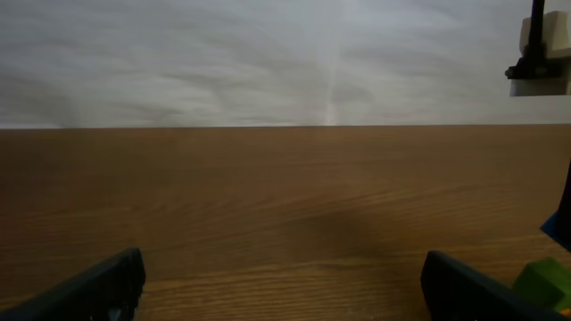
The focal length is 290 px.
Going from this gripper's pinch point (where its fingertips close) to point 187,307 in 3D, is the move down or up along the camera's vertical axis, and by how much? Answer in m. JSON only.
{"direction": "down", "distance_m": 0.100}

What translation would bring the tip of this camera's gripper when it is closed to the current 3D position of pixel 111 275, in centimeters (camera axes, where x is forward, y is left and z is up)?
(-1.3, 4.9, 0.3)

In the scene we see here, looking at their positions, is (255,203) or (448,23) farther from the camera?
(448,23)

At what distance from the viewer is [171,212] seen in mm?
383

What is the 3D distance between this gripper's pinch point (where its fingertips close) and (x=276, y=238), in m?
0.27

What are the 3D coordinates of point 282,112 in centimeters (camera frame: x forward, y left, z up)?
(66.1, -0.8, 11.1)

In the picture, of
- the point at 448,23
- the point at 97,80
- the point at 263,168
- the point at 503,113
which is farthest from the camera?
the point at 503,113

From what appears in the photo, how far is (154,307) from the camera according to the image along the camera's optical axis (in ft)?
0.87

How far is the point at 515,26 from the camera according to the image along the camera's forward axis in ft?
2.17

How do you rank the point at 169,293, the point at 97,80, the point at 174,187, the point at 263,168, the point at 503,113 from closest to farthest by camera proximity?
1. the point at 169,293
2. the point at 174,187
3. the point at 263,168
4. the point at 97,80
5. the point at 503,113

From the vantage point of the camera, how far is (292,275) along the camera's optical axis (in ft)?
1.01

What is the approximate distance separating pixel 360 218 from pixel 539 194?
1.127 feet

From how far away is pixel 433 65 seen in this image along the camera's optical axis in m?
0.67

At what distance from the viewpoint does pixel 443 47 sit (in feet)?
2.15

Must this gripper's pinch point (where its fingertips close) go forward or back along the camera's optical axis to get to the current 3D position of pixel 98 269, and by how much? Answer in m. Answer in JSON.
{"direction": "back", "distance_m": 0.017}

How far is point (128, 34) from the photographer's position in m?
0.53

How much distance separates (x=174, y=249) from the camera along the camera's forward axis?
328 mm

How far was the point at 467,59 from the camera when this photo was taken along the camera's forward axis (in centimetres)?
68.0

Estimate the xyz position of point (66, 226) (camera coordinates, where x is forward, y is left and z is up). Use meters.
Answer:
(0.346, 0.257, -0.079)

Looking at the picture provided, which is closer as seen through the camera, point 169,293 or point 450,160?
point 169,293

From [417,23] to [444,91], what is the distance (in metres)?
0.19

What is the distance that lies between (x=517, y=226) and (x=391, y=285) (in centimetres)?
25.0

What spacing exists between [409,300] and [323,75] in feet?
1.57

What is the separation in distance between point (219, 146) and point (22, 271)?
0.34 metres

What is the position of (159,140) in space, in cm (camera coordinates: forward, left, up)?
(56.6, 23.5, 4.1)

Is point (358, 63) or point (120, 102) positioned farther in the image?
point (358, 63)

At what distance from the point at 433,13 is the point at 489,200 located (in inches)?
15.96
